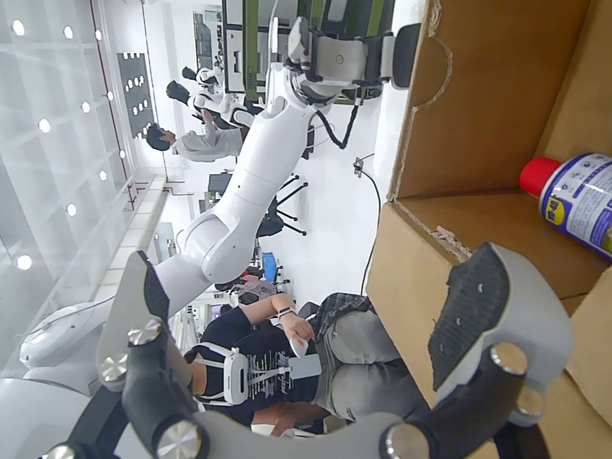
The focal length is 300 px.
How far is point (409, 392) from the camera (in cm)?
86.0
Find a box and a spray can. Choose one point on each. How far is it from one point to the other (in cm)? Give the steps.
Box: at (549, 19), depth ≈ 23.8 cm
Spray can: at (594, 197), depth ≈ 19.2 cm
Gap across the image ≈ 16.3 cm
Depth gap = 23.8 − 19.2 = 4.6 cm
Total distance = √(gap across the image² + depth gap²) = √(16.3² + 4.6²) = 16.9 cm
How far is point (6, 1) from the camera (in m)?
3.46
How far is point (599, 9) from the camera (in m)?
0.21
